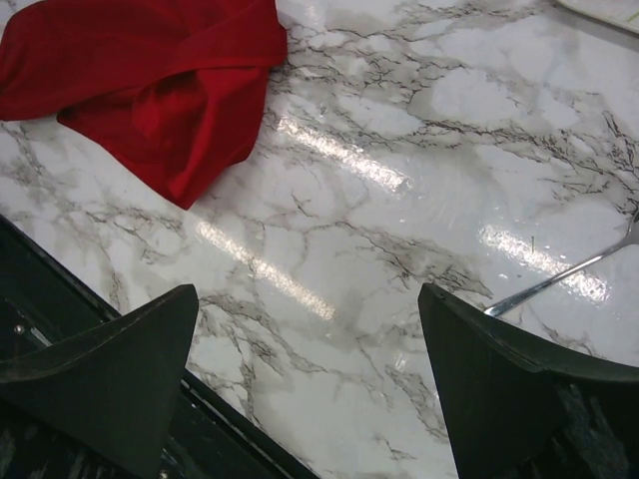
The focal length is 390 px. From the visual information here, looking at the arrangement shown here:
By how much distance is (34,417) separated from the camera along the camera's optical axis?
0.066 meters

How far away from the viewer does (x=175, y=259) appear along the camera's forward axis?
0.385m

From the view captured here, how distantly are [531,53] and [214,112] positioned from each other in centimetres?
25.1

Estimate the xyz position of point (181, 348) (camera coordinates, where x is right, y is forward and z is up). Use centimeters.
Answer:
(-4.8, 13.3, -3.6)

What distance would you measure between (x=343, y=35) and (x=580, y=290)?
27.9cm

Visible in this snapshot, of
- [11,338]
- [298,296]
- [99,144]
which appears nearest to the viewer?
[298,296]

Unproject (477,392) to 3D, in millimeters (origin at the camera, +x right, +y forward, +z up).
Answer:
(38, 95, -37)

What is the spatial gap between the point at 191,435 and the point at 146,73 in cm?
35.0

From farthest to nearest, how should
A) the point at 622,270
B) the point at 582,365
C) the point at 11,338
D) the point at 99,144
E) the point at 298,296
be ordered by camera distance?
the point at 11,338
the point at 99,144
the point at 298,296
the point at 622,270
the point at 582,365

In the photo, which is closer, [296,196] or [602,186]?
[602,186]

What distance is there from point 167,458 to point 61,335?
0.181 m

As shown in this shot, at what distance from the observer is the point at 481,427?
0.092 meters

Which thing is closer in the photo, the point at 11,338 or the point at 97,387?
the point at 97,387

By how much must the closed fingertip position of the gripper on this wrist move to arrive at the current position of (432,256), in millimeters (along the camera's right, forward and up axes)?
(94, 161, 7)

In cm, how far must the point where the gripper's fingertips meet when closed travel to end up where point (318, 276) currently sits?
19.0

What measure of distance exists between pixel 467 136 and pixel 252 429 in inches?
12.34

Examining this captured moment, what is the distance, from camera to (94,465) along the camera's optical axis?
8.3cm

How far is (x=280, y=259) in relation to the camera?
13.80 inches

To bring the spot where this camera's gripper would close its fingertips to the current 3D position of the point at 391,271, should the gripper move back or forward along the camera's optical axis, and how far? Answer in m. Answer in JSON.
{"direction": "forward", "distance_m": 0.171}

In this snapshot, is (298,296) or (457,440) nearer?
(457,440)

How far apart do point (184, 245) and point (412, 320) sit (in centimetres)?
22.6

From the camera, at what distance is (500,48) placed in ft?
0.986

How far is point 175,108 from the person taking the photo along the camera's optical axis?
13.06 inches

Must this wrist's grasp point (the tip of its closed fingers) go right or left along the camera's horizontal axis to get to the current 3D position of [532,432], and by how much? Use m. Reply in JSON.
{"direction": "right", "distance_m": 0.044}

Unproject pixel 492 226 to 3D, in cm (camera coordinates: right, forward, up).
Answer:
(13.0, 29.8, 1.2)

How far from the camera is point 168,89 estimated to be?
336mm

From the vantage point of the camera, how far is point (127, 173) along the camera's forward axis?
40.7 centimetres
